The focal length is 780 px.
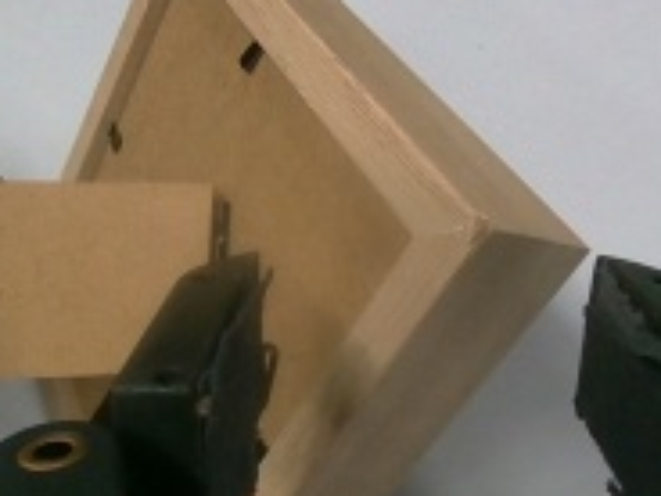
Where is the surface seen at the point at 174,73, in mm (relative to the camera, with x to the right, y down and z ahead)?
(-34, -38, 175)

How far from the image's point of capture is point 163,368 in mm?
72

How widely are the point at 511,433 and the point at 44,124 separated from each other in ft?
0.703

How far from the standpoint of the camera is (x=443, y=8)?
1.012ft

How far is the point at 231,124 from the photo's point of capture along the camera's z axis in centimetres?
15.8

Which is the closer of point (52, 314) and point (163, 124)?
point (52, 314)

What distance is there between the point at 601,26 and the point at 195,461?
0.856 ft

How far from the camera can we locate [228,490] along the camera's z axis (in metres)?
0.075

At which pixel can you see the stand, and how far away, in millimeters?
(19,274), 150 millimeters

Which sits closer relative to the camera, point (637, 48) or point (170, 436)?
point (170, 436)

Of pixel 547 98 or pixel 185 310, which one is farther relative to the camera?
pixel 547 98

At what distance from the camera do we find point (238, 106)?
15.6cm

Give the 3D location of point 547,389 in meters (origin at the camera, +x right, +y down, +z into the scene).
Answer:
(0.054, 0.036, 0.193)

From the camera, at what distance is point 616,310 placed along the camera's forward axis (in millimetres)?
87

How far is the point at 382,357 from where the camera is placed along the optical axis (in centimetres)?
8.5

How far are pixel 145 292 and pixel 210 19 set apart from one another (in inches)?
2.36

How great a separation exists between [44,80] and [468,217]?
28.5 cm

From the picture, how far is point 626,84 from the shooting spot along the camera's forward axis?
0.857 ft
